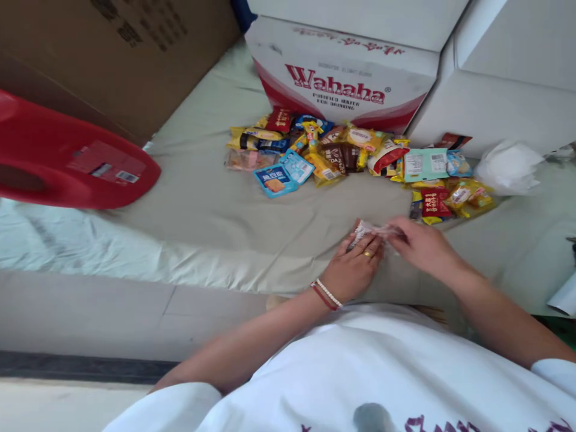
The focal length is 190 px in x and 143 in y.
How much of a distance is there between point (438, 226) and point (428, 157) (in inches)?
8.29

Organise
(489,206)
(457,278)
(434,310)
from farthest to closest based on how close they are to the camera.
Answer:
(434,310) → (489,206) → (457,278)

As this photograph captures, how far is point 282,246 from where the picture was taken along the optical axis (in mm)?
408

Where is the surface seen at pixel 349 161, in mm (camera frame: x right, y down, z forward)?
(137, -167, 421)

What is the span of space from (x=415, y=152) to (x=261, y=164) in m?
0.356

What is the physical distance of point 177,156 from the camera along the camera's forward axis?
518mm

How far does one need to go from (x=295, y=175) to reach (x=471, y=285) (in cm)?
41.4

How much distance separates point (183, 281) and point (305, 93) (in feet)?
1.795

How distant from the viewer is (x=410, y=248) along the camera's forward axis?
23.1cm

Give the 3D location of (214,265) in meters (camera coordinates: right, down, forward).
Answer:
(-0.132, 0.124, 0.427)

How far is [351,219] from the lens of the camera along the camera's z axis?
0.396m

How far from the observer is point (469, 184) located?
0.325 m

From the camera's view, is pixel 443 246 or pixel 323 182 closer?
pixel 443 246

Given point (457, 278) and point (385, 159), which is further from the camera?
point (385, 159)

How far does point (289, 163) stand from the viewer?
1.461 ft

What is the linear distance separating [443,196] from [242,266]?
0.458m

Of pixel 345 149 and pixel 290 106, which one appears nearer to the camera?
pixel 345 149

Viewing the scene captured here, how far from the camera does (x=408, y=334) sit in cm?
21.3

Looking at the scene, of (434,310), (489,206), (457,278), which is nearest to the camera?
(457,278)

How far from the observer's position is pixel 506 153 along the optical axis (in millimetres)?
297

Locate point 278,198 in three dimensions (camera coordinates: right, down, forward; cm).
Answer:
(-1.8, -5.2, 44.8)

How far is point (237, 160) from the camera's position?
1.567 ft

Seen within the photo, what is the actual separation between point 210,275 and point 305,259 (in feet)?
0.584
